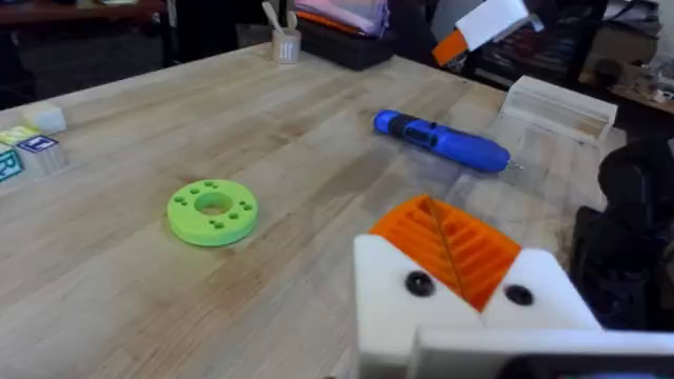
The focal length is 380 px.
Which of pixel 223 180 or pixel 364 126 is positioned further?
pixel 364 126

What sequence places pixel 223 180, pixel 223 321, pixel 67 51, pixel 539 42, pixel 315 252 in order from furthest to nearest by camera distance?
pixel 67 51 → pixel 539 42 → pixel 223 180 → pixel 315 252 → pixel 223 321

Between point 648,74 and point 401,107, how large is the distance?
143.2 cm

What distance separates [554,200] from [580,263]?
0.146m

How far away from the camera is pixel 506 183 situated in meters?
0.543

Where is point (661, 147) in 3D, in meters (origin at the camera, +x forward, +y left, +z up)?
(0.329, -0.281, 0.039)

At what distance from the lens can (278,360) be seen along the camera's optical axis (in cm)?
28.7

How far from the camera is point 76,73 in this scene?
7.744 feet

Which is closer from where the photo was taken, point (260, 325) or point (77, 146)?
point (260, 325)

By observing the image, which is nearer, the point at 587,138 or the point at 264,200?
the point at 264,200

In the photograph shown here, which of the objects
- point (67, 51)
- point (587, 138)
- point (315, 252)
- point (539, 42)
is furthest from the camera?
point (67, 51)

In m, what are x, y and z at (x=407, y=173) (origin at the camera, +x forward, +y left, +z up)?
(0.525, -0.100, 0.028)

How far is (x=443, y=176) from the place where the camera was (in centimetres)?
53.4

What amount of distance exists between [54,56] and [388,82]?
2.686 meters

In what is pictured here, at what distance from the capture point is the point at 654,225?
33.9cm

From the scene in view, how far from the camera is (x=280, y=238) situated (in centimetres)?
38.9

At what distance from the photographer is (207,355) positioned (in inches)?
11.11

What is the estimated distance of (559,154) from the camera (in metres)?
0.645

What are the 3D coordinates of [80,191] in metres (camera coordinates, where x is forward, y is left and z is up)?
(0.405, 0.268, 0.003)

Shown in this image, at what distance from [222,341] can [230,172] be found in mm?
228

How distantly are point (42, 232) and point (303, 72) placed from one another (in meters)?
0.545

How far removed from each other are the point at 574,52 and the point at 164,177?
156.4 centimetres

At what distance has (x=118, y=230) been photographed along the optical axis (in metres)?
0.368
